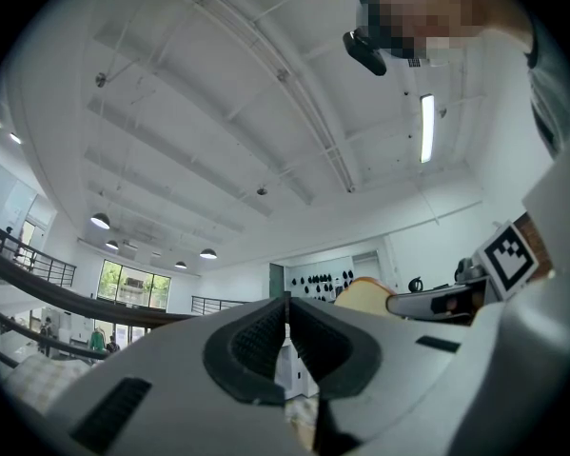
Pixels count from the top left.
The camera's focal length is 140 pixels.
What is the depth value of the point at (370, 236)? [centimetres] 285.3 cm
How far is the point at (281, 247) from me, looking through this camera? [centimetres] 415.0 cm
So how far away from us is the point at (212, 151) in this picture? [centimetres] 249.7 cm
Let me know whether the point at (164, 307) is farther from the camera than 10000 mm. No
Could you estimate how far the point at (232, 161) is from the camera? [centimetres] 275.8 cm
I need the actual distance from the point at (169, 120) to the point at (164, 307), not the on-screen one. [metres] 7.551 m
